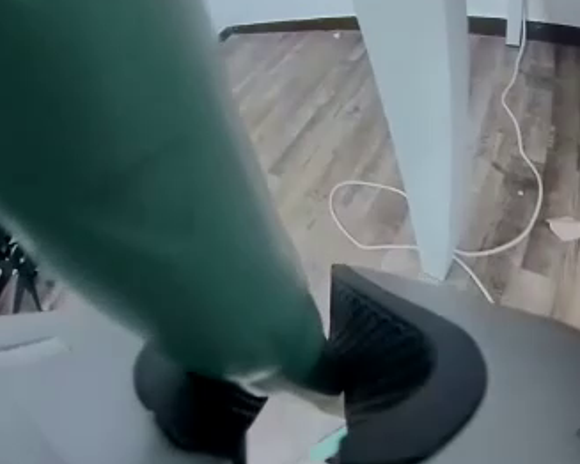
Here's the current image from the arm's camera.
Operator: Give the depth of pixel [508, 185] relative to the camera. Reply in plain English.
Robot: That's 554 mm.
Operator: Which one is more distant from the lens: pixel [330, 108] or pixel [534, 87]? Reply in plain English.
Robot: I'd go with pixel [330, 108].
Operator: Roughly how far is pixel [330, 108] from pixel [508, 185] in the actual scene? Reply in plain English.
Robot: The distance is about 671 mm.
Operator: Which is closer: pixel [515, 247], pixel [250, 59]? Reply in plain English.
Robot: That's pixel [515, 247].
